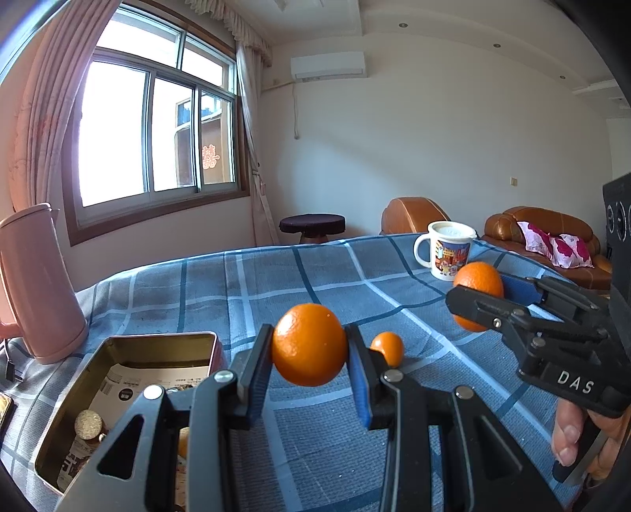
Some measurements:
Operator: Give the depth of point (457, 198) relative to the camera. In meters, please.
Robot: about 2.140 m
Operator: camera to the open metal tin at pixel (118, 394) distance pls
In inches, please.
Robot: about 6.7 in
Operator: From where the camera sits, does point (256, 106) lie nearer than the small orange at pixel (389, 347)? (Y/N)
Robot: N
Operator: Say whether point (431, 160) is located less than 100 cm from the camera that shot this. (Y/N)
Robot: N
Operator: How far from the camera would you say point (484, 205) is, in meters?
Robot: about 2.074 m
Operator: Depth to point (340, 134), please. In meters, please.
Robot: about 2.195 m
